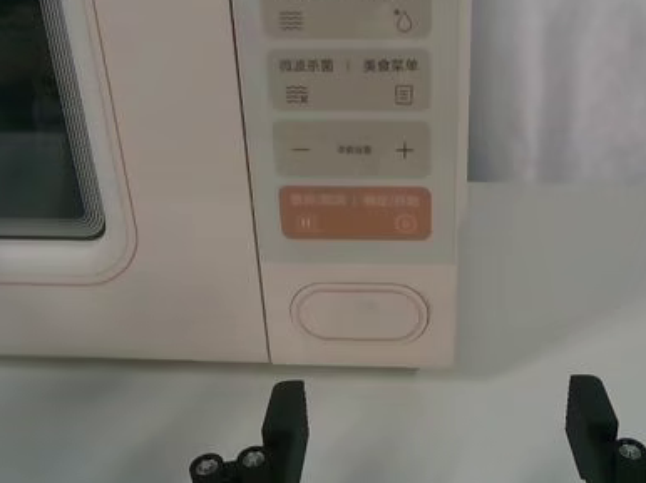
The button at x=358, y=313 and the orange key at x=353, y=213 are 4.7 cm apart.
The camera sees the orange key at a depth of 25.7 cm.
The camera depth at the button is 27.6 cm.
